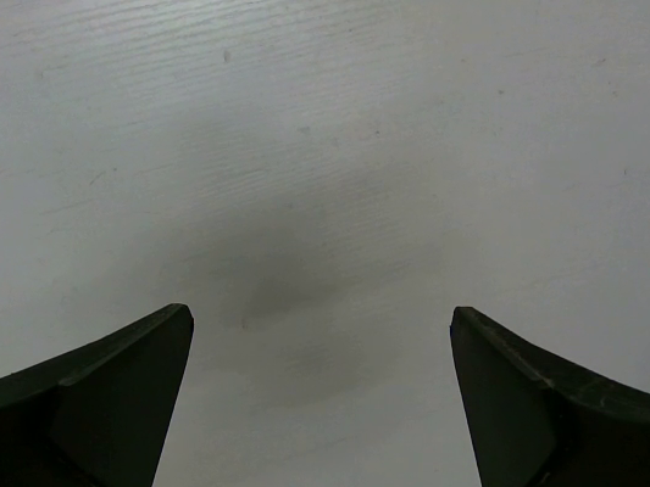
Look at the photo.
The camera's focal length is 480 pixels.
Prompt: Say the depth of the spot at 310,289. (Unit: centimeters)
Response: 29.3

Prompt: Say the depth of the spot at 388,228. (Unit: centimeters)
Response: 28.9

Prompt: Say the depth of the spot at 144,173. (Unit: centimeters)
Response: 25.8

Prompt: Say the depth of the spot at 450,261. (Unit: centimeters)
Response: 30.2

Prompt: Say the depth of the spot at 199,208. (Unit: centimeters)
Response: 26.8

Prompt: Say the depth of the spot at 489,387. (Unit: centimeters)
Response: 10.9

